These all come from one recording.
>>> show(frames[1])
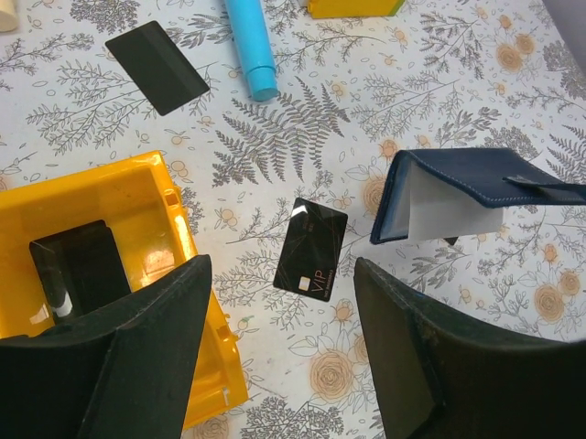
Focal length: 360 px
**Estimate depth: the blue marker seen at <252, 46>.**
About 322mm

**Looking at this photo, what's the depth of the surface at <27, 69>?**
About 295mm

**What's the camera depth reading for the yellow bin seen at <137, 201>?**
About 273mm

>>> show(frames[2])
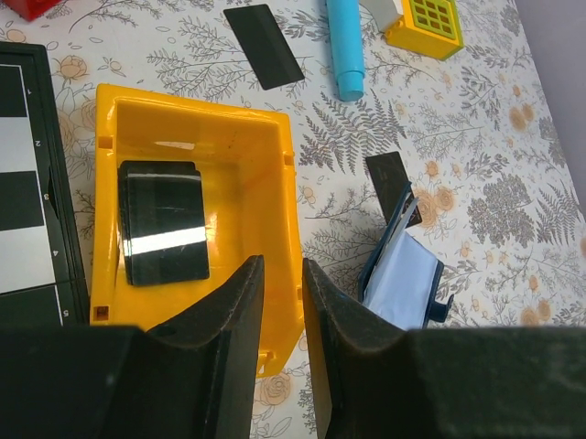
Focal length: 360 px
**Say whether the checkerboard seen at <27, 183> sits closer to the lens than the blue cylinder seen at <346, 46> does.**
Yes

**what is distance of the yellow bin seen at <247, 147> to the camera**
About 270mm

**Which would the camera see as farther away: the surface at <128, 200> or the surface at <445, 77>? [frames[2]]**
The surface at <445, 77>

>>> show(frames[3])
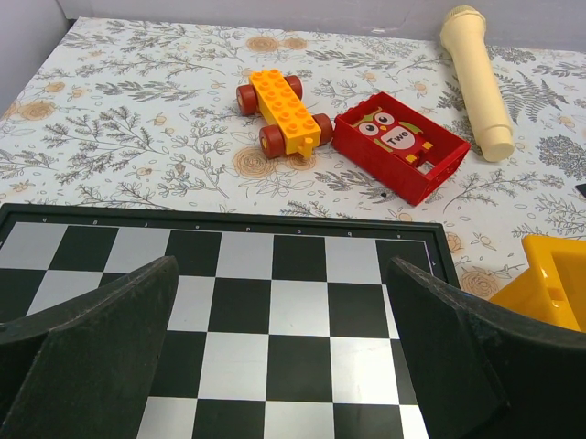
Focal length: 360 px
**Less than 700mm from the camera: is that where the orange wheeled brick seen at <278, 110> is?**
Yes

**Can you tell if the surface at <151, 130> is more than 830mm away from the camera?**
No

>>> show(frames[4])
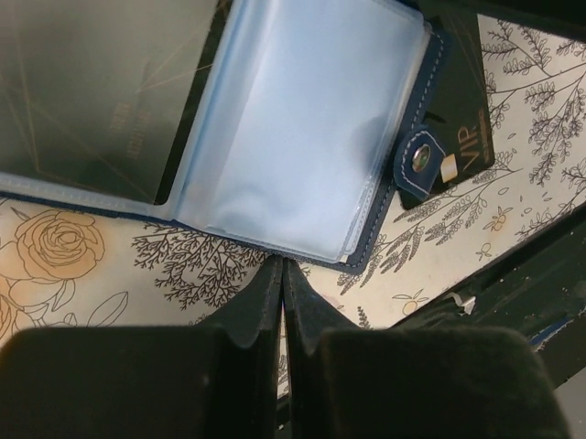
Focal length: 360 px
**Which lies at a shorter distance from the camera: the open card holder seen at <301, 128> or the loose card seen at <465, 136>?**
The open card holder

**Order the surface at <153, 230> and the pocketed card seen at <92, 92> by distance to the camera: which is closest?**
The pocketed card seen at <92, 92>

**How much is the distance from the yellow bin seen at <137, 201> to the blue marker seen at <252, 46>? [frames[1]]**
About 173mm

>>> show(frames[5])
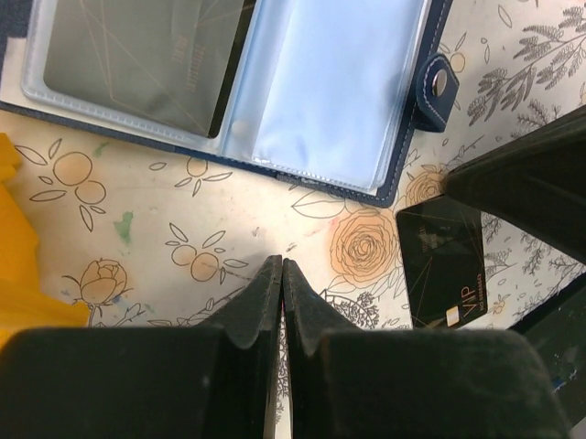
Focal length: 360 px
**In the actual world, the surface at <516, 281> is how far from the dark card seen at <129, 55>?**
About 238mm

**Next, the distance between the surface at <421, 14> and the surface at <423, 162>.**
About 65mm

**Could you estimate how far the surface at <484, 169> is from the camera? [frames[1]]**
About 221mm

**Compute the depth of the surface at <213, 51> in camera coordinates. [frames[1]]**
About 343mm

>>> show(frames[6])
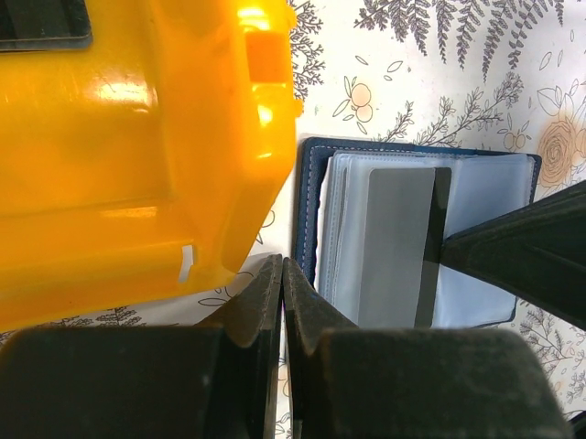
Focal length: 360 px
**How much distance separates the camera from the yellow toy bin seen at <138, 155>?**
About 118mm

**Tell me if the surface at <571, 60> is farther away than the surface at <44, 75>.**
Yes

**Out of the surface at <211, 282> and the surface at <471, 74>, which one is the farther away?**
The surface at <471, 74>

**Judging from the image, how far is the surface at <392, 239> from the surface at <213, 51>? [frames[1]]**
About 243mm

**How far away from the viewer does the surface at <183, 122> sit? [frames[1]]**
About 320mm

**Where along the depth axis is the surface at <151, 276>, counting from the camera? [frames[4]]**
About 136mm

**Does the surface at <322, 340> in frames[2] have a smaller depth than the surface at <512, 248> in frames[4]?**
Yes

